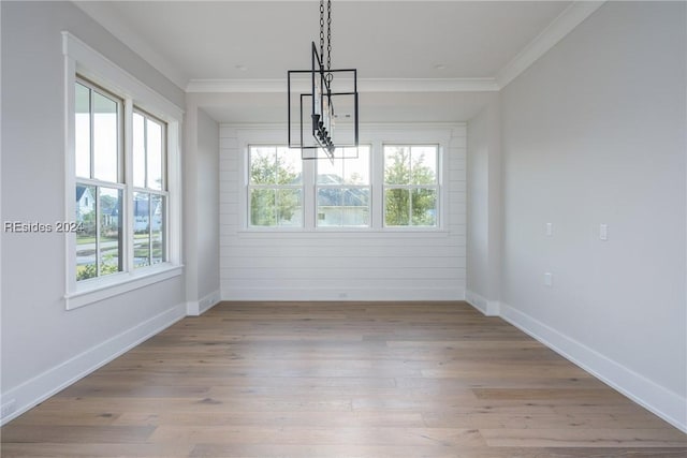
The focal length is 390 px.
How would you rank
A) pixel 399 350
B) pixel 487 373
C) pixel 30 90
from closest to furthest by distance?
pixel 30 90 → pixel 487 373 → pixel 399 350

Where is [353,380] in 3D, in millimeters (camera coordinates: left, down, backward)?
(-74, 1102, -2807)

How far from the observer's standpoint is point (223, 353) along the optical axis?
3.40m

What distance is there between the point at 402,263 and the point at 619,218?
10.6 feet

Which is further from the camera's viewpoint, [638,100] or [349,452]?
[638,100]

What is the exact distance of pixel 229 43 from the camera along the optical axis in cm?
369

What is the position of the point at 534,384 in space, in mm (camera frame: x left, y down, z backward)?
(-1353, 1105, -2738)

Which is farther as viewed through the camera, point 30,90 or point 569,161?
point 569,161

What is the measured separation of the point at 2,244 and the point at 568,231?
157 inches

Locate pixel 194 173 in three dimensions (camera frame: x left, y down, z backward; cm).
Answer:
(182, -68, -473)

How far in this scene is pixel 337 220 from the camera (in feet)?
18.8

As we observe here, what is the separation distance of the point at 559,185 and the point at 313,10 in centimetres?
256

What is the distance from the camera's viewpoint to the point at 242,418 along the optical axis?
227cm

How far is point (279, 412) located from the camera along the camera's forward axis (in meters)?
2.34

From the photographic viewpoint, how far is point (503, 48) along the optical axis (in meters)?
3.83

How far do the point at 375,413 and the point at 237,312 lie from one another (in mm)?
3009

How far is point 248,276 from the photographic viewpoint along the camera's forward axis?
223 inches

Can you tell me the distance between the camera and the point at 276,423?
7.29ft

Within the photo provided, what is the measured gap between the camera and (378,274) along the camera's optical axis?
5660 millimetres

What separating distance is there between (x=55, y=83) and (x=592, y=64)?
3867mm

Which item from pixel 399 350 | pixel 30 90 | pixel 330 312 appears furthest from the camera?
pixel 330 312

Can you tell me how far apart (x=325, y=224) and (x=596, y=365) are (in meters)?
3.72

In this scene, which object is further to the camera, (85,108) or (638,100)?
(85,108)
